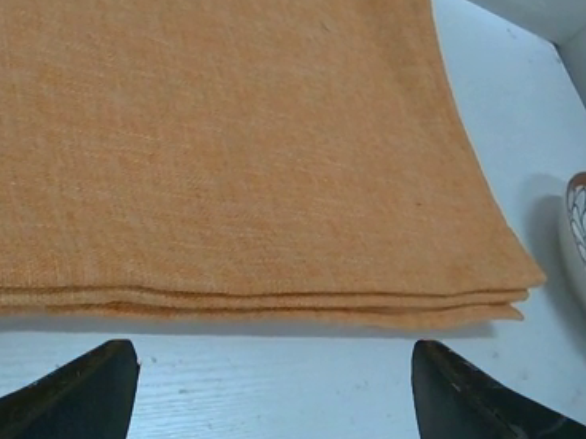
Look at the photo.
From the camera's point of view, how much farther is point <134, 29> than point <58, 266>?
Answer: 5.2 in
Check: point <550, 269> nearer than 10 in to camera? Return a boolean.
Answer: false
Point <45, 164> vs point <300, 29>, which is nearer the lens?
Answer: point <45, 164>
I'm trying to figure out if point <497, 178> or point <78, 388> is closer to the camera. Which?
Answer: point <78, 388>
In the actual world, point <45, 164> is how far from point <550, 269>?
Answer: 16.7 in
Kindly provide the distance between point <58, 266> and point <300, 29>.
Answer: 11.8 in
